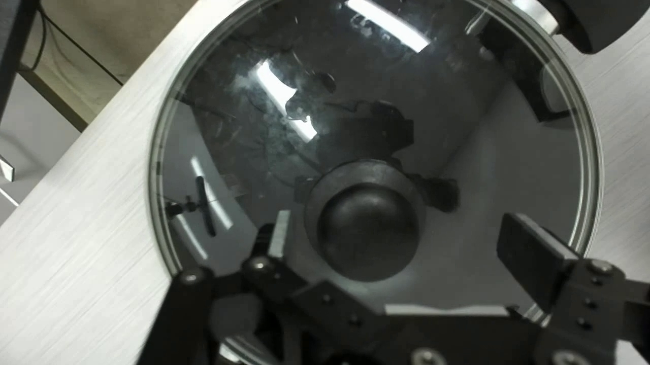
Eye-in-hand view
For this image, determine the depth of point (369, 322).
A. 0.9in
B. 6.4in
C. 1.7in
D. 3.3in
D.
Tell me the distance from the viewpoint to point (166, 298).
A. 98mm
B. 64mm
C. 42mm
A.
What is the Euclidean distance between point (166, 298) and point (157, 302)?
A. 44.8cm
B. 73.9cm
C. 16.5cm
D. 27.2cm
D.
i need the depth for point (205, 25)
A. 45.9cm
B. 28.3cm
B.
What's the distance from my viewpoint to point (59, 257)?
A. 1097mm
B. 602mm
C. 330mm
C.
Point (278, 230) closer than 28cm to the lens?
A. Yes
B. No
A.
